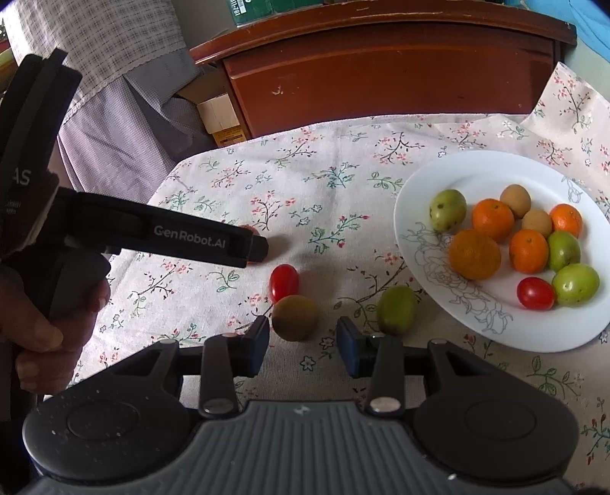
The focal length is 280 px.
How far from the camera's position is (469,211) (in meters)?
0.20

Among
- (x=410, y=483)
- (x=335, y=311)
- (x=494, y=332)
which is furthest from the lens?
(x=335, y=311)

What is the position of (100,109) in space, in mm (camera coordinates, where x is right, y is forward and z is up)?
(-399, 405, 293)

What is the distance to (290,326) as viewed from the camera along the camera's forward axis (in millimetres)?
165

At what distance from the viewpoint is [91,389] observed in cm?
5.1

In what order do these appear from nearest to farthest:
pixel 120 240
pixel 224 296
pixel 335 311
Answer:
pixel 120 240 < pixel 335 311 < pixel 224 296

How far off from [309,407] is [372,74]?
348mm

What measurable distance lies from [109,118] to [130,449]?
608 millimetres

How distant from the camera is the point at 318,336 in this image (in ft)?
0.57

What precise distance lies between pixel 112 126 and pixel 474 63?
62.2 centimetres

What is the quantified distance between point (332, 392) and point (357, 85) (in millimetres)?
329

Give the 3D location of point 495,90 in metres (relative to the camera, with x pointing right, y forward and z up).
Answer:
(0.244, 0.246, 0.207)

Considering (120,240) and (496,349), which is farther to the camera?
(496,349)

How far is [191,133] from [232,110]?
0.11 metres

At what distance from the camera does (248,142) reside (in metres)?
0.39

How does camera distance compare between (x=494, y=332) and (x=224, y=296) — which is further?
(x=224, y=296)

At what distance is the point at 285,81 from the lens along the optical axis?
1.022 ft

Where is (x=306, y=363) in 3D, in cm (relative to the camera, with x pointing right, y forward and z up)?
(0.4, 16.2, -6.4)

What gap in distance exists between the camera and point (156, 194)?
1.232 ft

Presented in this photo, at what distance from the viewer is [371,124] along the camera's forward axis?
0.32 meters

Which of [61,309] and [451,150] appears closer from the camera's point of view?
[61,309]

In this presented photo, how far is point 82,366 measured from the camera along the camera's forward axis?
19.7 cm

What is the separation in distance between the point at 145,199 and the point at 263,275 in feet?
1.61
